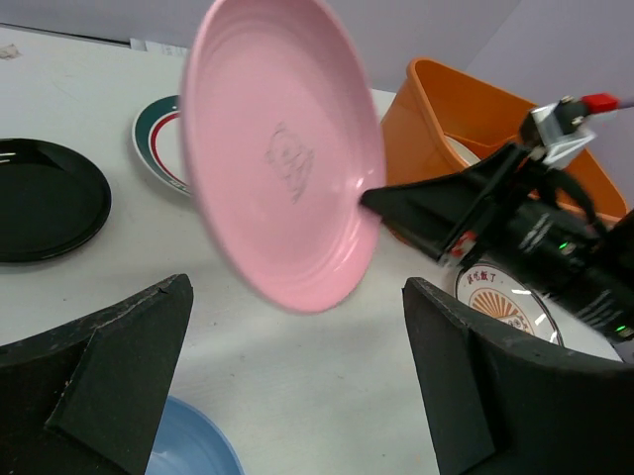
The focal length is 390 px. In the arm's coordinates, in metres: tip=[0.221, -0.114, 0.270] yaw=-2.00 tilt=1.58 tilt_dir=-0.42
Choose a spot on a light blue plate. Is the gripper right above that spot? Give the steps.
Light blue plate: pixel (190, 445)
Spot straight below the gripper: (178, 431)
Offset right in the picture ≈ 0.013 m
Offset up in the picture ≈ -0.008 m
Picture right, in the arm's axes = (cos(yaw), sin(yaw)) = (cos(-2.00), sin(-2.00)) = (-0.416, -0.909)
Picture up, in the arm's axes = (-sin(yaw), cos(yaw)) = (0.909, -0.416)
Move = offset right * picture right + offset up * picture up = 0.013 * (-0.416, -0.909) + (-0.008) * (0.909, -0.416) = (-0.013, -0.008) m
Target = tip + move = (0.221, -0.114) + (-0.013, -0.008) = (0.208, -0.122) m
Length of the move = sqrt((-0.013)^2 + (-0.008)^2) = 0.015 m
Lined up (within 0.02 m)? 0.015 < 0.02, so yes
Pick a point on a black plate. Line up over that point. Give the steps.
Black plate: pixel (55, 200)
Spot straight below the gripper: (178, 431)
Offset right in the picture ≈ -0.169 m
Offset up in the picture ≈ 0.199 m
Picture right, in the arm's axes = (cos(yaw), sin(yaw)) = (cos(-2.00), sin(-2.00)) = (-0.416, -0.909)
Picture up, in the arm's axes = (-sin(yaw), cos(yaw)) = (0.909, -0.416)
Move = offset right * picture right + offset up * picture up = -0.169 * (-0.416, -0.909) + 0.199 * (0.909, -0.416) = (0.251, 0.071) m
Target = tip + move = (0.221, -0.114) + (0.251, 0.071) = (0.472, -0.043) m
Length of the move = sqrt(0.251^2 + 0.071^2) = 0.261 m
Lined up before moving (within 0.02 m)? 0.261 >= 0.02, so no
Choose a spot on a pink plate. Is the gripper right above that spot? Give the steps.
Pink plate: pixel (282, 141)
Spot straight below the gripper: (178, 431)
Offset right in the picture ≈ 0.001 m
Offset up in the picture ≈ 0.138 m
Picture right, in the arm's axes = (cos(yaw), sin(yaw)) = (cos(-2.00), sin(-2.00)) = (-0.416, -0.909)
Picture up, in the arm's axes = (-sin(yaw), cos(yaw)) = (0.909, -0.416)
Move = offset right * picture right + offset up * picture up = 0.001 * (-0.416, -0.909) + 0.138 * (0.909, -0.416) = (0.125, -0.058) m
Target = tip + move = (0.221, -0.114) + (0.125, -0.058) = (0.346, -0.172) m
Length of the move = sqrt(0.125^2 + (-0.058)^2) = 0.138 m
Lined up (within 0.02 m)? 0.138 >= 0.02, so no
